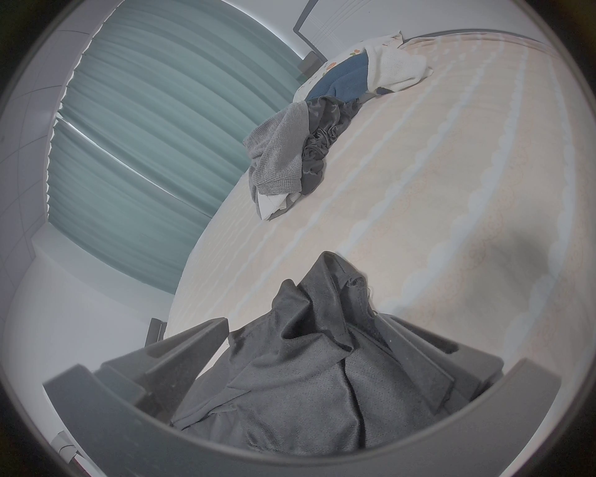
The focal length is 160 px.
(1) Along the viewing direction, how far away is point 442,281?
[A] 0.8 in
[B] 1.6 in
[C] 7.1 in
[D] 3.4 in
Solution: D
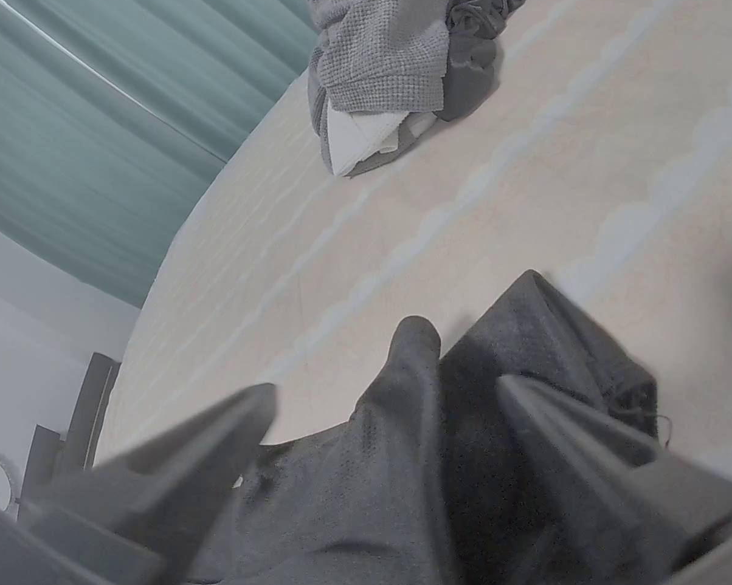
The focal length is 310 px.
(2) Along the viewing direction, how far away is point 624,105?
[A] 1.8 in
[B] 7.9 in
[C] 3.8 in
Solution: C
